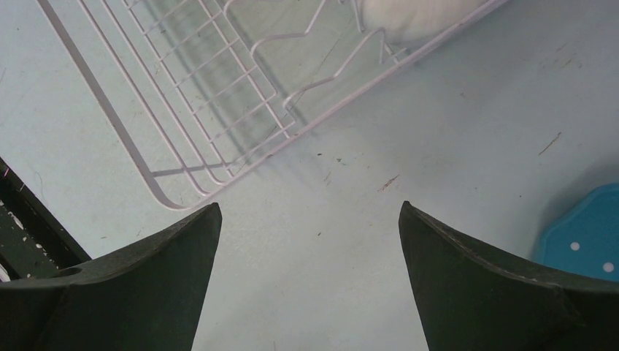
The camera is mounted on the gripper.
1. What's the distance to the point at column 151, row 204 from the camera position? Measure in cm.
About 31.3 cm.
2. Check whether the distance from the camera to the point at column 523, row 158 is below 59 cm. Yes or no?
Yes.
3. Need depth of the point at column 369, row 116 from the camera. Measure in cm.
The camera is 28.6 cm from the point at column 369, row 116.
